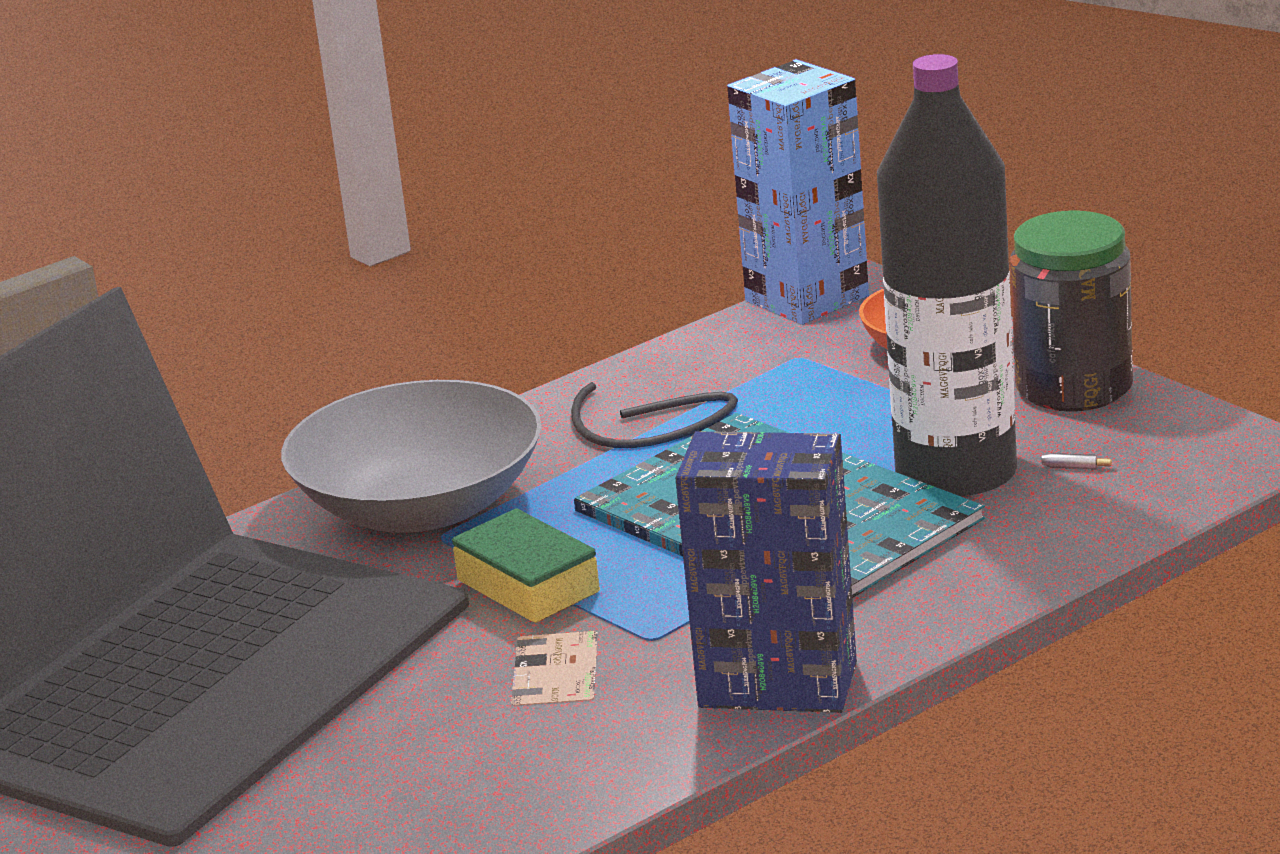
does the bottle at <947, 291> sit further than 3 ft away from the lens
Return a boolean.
True

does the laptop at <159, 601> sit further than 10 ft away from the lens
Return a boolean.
False

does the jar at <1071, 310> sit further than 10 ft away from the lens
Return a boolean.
False

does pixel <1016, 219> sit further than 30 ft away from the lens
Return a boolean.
False

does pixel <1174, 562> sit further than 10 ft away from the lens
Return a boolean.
False

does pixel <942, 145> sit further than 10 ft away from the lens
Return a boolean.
False

